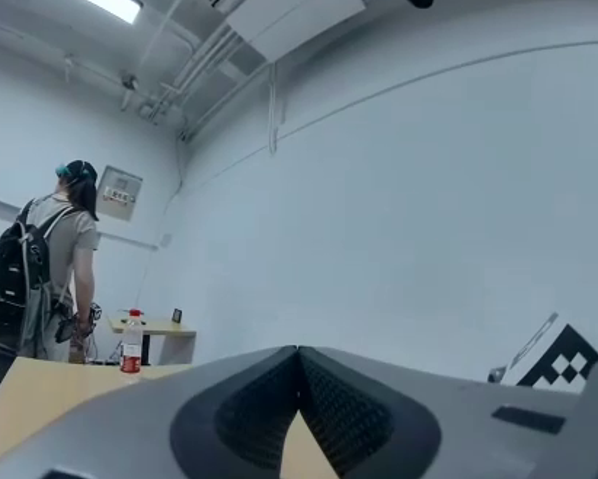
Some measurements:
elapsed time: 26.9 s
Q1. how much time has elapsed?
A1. 26.9 s have elapsed.

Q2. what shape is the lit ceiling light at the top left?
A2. it looks like a long rectangle.

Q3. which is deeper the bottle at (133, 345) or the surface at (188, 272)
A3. The surface at (188, 272)

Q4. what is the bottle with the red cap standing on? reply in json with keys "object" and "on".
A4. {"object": "bottle", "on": "table"}

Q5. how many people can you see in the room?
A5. there is one person.

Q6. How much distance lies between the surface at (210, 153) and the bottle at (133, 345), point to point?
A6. 2.29 meters

